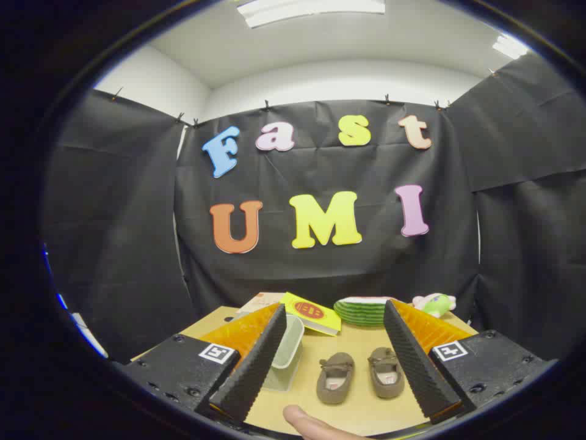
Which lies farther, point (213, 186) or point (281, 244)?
point (213, 186)

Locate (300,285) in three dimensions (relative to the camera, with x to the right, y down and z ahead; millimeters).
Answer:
(26, 384, 988)

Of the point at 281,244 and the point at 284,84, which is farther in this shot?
the point at 284,84

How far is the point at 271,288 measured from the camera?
39.98 inches

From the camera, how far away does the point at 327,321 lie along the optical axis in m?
0.662

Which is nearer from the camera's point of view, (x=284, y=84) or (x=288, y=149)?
(x=288, y=149)

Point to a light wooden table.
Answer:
(358,410)

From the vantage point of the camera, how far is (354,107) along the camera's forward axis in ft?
3.633

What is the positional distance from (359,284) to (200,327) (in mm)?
835

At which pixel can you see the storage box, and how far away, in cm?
[287,354], 41.2 cm

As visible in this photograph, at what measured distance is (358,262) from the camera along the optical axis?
944 millimetres

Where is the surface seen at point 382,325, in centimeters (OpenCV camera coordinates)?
(30.9, 44.8, 58.5)

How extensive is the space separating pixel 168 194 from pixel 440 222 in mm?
1674

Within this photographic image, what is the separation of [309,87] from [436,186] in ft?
4.213

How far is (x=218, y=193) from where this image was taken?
1185 mm

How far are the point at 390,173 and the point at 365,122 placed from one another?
44.4 centimetres

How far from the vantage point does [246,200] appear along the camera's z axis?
1.134 metres

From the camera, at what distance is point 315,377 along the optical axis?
14.97 inches

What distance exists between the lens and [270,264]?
1040mm
